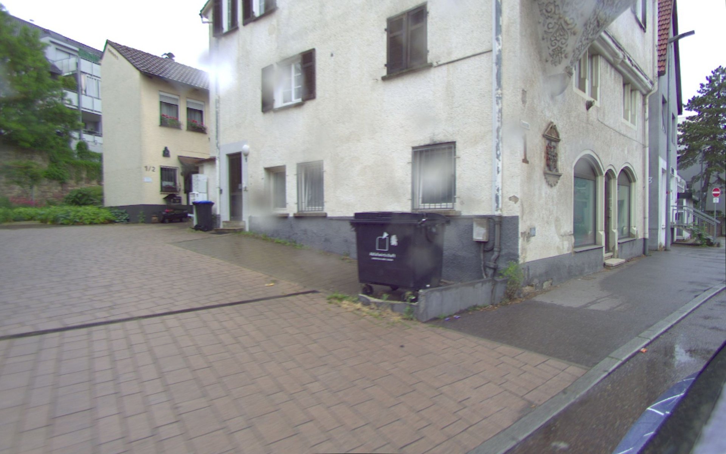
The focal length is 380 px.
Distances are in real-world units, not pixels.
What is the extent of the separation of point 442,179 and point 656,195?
12.3 meters

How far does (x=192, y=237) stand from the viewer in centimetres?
1021

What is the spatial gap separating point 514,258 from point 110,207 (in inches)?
735

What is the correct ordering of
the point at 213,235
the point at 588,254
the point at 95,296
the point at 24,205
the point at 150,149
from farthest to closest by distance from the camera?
the point at 24,205 → the point at 150,149 → the point at 213,235 → the point at 588,254 → the point at 95,296

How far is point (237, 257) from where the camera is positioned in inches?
322

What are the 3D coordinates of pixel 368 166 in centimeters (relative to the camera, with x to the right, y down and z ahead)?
(24, -122, 839)

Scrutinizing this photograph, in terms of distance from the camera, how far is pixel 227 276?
6666 mm

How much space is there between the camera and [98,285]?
5.86 m

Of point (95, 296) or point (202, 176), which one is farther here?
point (202, 176)

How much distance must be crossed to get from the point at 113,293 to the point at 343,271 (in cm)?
378

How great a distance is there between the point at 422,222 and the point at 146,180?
1485cm

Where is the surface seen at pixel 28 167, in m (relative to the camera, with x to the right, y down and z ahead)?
(-17.65, -2.86, 20.10)

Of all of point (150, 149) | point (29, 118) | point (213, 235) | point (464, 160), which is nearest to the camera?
point (464, 160)

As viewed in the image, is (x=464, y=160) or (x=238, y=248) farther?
(x=238, y=248)

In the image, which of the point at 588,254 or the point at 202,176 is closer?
the point at 588,254

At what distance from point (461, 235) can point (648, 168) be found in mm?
9980

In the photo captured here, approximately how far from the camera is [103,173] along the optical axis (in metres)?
18.6

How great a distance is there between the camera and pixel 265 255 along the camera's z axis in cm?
845

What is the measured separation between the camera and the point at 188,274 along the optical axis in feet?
21.9

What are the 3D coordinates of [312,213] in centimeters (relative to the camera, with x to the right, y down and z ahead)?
(-114, -21, 942)

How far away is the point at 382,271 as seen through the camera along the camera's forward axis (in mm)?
5492

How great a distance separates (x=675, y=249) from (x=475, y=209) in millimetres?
12664

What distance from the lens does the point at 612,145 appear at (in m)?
9.98
